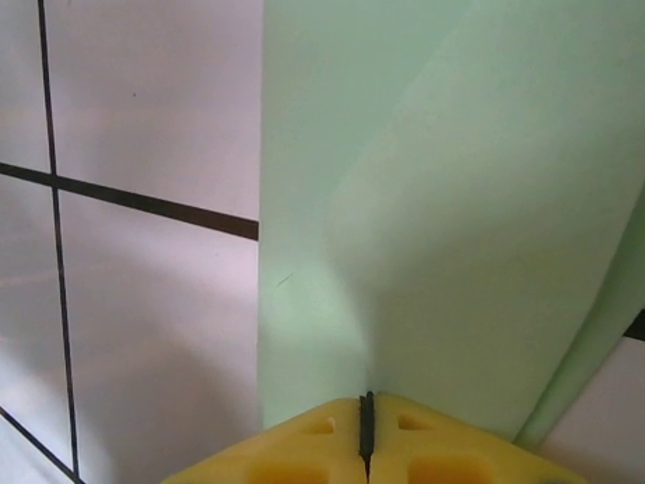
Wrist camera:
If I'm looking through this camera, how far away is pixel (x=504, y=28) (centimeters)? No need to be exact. Close to 7 centimeters.
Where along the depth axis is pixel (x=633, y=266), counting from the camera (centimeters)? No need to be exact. 6 centimeters, roughly.
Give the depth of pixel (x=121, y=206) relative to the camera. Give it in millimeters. Looks like 143 millimeters.
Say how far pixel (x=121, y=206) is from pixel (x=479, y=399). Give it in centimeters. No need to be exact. I'd say 10 centimeters.
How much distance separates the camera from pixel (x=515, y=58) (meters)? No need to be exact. Somewhere near 0.07 meters.
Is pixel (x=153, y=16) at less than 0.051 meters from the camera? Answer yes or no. No.
